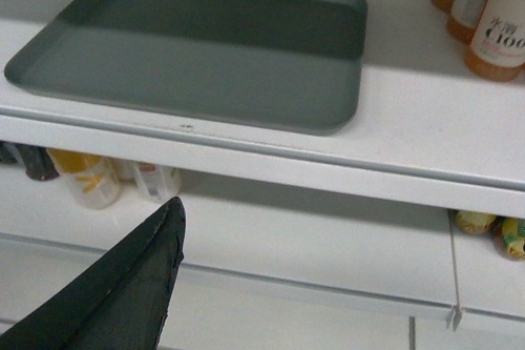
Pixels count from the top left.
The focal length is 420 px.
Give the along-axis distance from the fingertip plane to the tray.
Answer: ~35.0 centimeters.
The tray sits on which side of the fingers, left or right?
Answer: Left.
